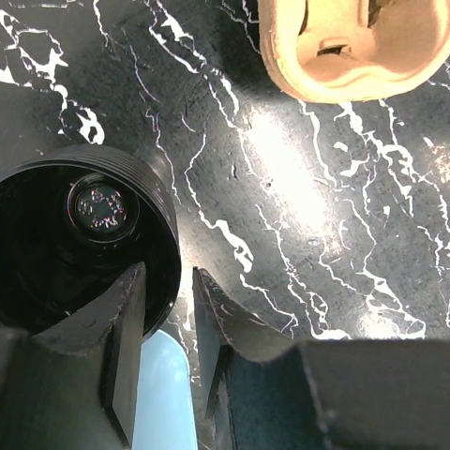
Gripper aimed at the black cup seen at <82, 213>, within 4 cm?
No.
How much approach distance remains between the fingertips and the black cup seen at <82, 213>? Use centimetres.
9.0
